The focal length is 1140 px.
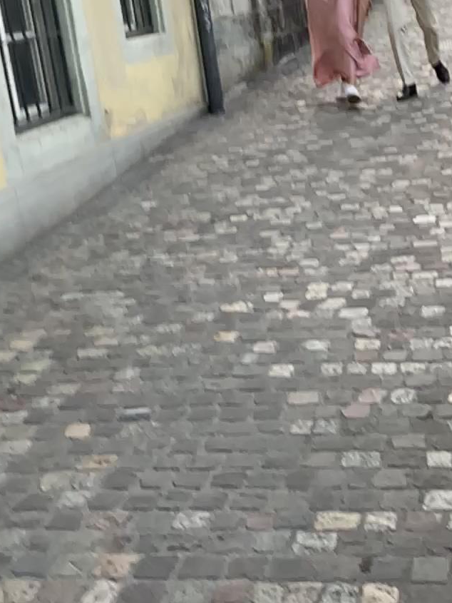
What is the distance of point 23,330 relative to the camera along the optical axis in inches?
173

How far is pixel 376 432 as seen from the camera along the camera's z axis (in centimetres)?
323

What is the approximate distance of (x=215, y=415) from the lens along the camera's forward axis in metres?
3.47

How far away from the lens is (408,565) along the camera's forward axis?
8.51 feet

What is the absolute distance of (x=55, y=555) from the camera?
2.84 meters

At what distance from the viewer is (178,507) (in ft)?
9.79
